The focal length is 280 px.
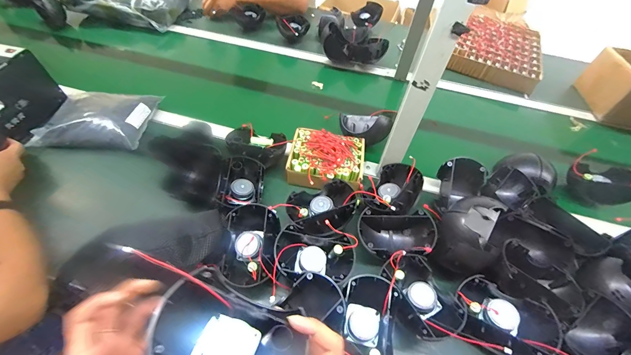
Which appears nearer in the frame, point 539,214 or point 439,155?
point 539,214

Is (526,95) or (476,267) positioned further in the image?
(526,95)

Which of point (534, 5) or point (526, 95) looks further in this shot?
point (534, 5)

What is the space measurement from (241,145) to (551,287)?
0.641 meters

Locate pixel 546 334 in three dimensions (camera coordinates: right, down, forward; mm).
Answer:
(349, 237, 420)

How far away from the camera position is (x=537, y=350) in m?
0.388

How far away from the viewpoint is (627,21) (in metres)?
1.574

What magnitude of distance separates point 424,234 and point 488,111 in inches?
29.69

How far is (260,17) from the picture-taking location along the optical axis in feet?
3.492

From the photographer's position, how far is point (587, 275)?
494 millimetres

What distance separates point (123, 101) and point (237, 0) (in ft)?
2.157

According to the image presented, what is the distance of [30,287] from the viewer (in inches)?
17.46

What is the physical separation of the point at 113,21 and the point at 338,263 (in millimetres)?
1263

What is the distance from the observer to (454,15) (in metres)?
0.375

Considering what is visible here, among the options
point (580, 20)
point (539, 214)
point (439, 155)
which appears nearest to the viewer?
point (539, 214)

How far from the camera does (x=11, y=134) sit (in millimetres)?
661

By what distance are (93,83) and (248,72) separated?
0.655 metres

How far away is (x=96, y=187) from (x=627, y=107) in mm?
1568

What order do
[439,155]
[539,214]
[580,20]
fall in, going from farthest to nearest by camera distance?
[580,20], [439,155], [539,214]

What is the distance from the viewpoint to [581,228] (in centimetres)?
52.1

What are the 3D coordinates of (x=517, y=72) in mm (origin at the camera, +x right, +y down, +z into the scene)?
(664, -345, 916)

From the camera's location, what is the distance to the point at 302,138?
64.7 cm

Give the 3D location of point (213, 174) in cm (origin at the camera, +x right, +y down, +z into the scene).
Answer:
(-21.4, -0.7, 58.2)
